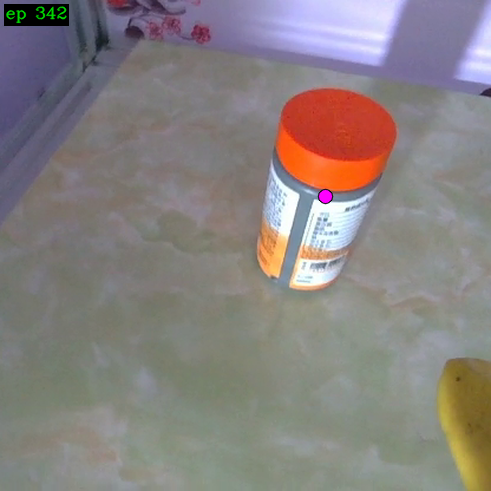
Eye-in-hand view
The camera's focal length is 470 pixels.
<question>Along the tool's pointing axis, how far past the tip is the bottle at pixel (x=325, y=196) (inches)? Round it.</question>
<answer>5 inches</answer>
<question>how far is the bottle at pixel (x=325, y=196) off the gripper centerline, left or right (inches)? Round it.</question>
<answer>right by 2 inches</answer>
